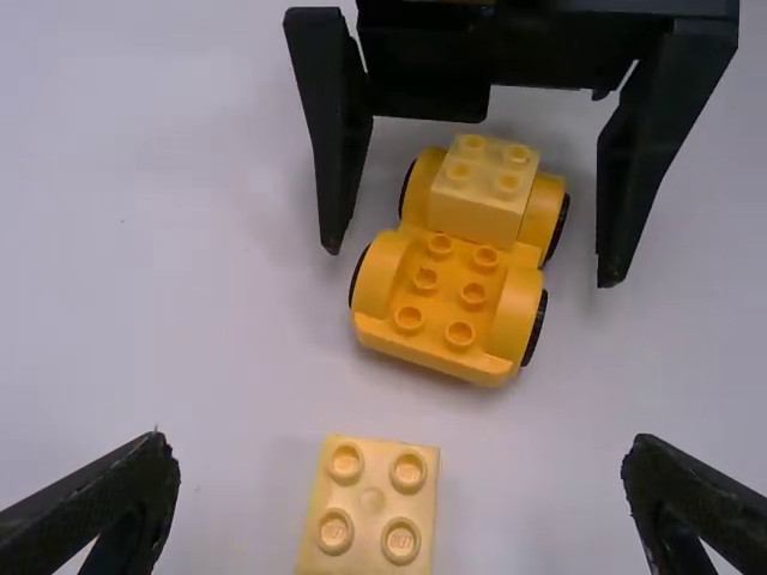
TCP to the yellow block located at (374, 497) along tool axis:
1.2 centimetres
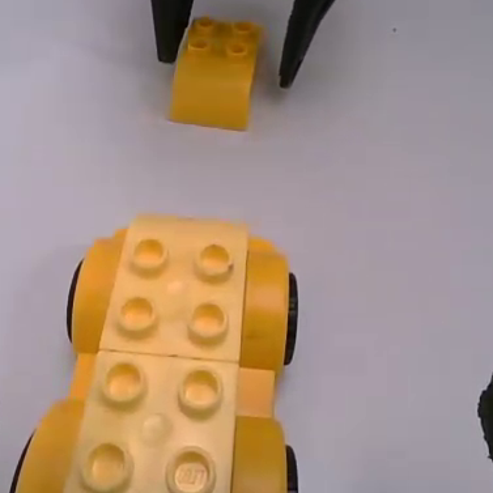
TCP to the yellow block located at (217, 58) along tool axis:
14.2 centimetres
